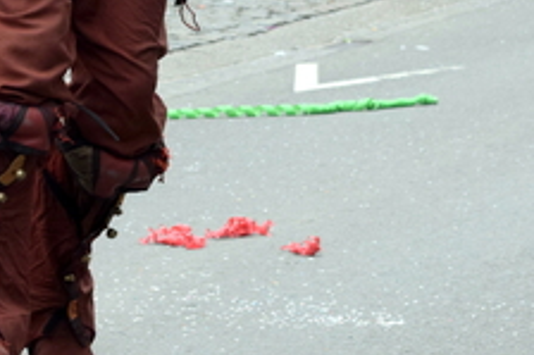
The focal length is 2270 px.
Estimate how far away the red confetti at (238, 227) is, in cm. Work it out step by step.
Edges: (206, 232), (271, 227)
Actual span ≈ 21.1 cm
Span in pixels = √((271 - 206)² + (232 - 227)²) = 65 px
Distance from the camera = focal length × actual span / span in pixels = 2270 × 21.1 / 65 = 736.9 cm
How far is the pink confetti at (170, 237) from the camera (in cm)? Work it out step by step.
Edges: (146, 234), (207, 242)
Actual span ≈ 19.8 cm
Span in pixels = √((207 - 146)² + (242 - 234)²) = 62 px
Distance from the camera = focal length × actual span / span in pixels = 2270 × 19.8 / 62 = 724.9 cm
